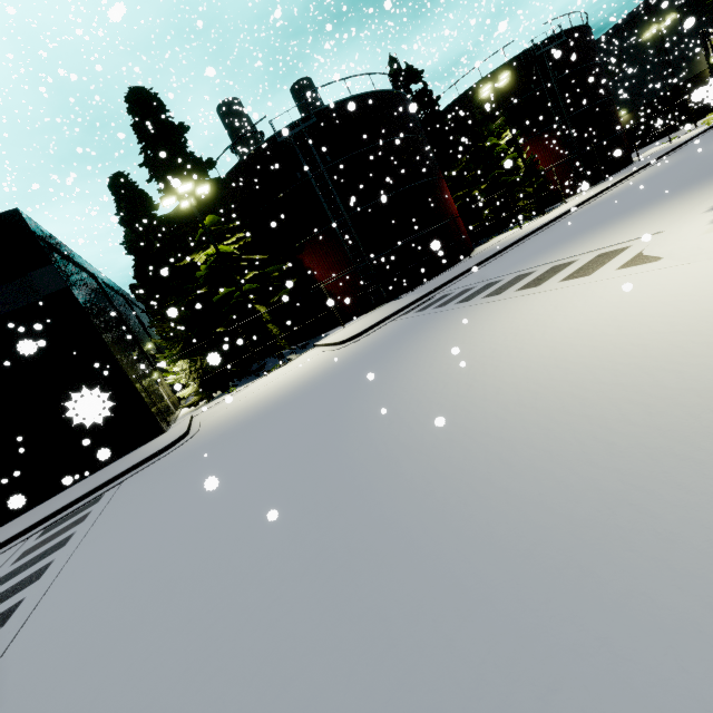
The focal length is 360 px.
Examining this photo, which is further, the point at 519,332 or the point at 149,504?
the point at 149,504

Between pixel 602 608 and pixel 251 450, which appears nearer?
pixel 602 608

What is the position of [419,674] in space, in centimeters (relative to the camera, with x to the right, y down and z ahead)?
(40, 203, 227)

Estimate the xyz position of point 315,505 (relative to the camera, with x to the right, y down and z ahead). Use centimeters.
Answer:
(-54, 198, 476)

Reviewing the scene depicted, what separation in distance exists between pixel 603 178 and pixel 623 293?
33.3 meters

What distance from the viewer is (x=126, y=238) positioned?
2075 centimetres

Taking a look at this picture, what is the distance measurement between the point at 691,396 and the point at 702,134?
36498mm

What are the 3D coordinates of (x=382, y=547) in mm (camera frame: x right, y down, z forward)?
(254, 1853, 3457)

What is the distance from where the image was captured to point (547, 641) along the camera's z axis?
211cm

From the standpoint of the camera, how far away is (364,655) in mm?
2559

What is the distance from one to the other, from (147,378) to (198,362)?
2.99 metres

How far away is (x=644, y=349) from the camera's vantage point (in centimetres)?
443

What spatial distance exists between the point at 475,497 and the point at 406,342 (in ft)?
25.5

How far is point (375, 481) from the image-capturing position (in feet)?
15.0

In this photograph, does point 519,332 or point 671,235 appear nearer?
point 519,332

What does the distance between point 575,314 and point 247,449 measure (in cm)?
762

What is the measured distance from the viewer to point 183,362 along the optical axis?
21812 millimetres

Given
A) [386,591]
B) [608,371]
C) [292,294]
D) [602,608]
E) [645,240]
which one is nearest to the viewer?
[602,608]

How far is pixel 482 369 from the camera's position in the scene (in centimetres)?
627

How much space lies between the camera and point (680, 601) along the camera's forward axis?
6.52ft

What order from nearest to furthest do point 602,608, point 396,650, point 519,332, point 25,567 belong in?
1. point 602,608
2. point 396,650
3. point 519,332
4. point 25,567

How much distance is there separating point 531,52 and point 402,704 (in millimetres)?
39885

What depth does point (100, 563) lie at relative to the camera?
656 cm
